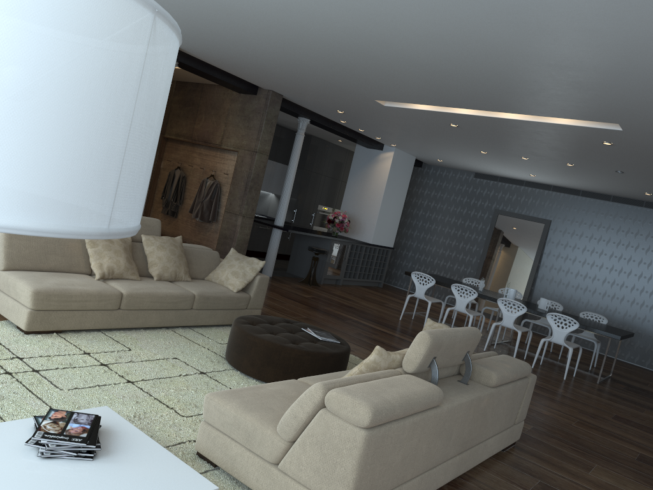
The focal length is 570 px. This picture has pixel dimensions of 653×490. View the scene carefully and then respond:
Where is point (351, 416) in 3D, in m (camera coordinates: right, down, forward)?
(0.11, 0.75, 2.48)

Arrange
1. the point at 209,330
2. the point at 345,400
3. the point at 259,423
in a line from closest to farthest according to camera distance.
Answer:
the point at 345,400 < the point at 259,423 < the point at 209,330

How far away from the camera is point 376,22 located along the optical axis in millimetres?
4503

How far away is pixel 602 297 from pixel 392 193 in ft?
15.0

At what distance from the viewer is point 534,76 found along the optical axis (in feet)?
16.0

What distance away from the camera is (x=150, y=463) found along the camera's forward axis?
2530mm

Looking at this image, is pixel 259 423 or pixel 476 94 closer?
pixel 259 423

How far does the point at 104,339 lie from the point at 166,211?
5.59m

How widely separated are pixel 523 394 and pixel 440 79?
125 inches

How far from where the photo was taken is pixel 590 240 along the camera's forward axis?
11062 millimetres

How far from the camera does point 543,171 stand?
32.9 ft

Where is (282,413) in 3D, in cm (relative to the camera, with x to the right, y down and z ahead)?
(-23, 87, 294)

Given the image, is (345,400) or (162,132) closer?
(345,400)

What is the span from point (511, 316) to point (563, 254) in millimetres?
4060

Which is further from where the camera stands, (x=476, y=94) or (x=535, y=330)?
(x=535, y=330)

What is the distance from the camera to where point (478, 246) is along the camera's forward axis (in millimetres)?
12388

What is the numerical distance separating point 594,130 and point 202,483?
563cm

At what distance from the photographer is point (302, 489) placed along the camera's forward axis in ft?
8.53

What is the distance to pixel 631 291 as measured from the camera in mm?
10567

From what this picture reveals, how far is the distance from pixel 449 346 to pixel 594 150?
5083 millimetres

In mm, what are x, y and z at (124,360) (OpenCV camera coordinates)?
(-1500, 857, 4189)

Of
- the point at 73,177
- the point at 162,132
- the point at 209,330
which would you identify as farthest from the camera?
the point at 162,132

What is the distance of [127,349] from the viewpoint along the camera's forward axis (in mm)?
4454
